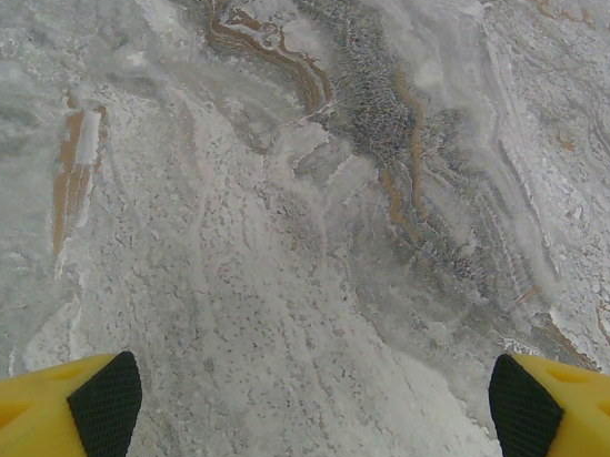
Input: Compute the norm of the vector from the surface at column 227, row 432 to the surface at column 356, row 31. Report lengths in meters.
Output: It's about 0.156 m.
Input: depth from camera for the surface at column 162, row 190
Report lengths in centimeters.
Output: That's 14.8 cm.
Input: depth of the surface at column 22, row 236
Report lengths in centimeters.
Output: Roughly 13.7 cm.
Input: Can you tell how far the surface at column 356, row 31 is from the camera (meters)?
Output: Maybe 0.176 m.
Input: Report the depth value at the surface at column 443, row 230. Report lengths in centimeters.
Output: Maybe 16.4 cm.
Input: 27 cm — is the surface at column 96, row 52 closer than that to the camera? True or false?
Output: true
